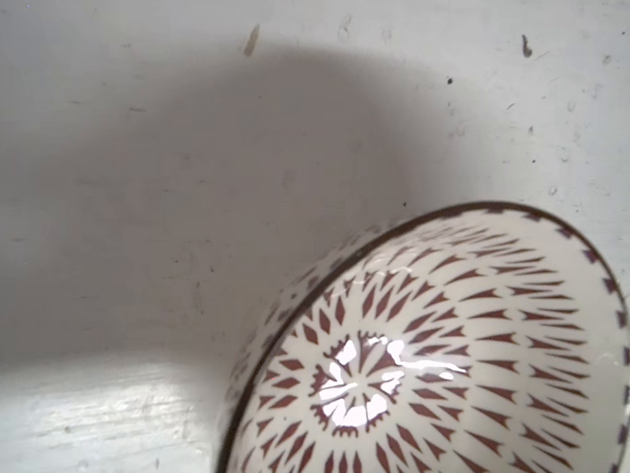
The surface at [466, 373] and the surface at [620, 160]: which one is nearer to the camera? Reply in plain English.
Between the surface at [466, 373] and the surface at [620, 160], the one more in the foreground is the surface at [466, 373].

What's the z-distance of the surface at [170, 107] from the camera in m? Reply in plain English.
Seen from the camera, the surface at [170, 107] lies at a depth of 0.123m.

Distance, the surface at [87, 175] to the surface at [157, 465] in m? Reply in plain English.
Measured point to point, the surface at [87, 175] and the surface at [157, 465] are 0.084m apart.

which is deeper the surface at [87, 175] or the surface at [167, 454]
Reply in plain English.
Of the surface at [87, 175] and the surface at [167, 454], the one with the larger depth is the surface at [167, 454].

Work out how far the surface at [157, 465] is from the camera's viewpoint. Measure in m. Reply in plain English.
The photo places the surface at [157, 465] at a depth of 0.136m.

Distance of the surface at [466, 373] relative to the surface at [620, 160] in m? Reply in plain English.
The segment joining the surface at [620, 160] and the surface at [466, 373] has a length of 0.114m.

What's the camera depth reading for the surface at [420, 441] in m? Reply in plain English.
The depth of the surface at [420, 441] is 0.143m.

